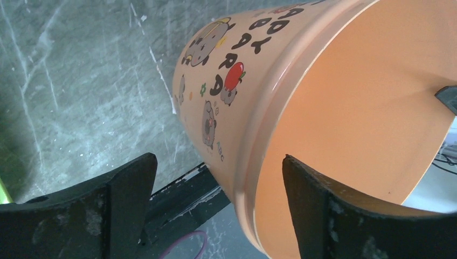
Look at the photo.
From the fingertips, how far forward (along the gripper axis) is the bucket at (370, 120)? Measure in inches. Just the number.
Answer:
3.9
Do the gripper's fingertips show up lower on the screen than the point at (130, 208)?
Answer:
no
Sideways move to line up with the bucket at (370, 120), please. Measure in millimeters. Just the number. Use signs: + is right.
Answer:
170
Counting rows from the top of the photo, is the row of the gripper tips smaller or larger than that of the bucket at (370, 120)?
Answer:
larger
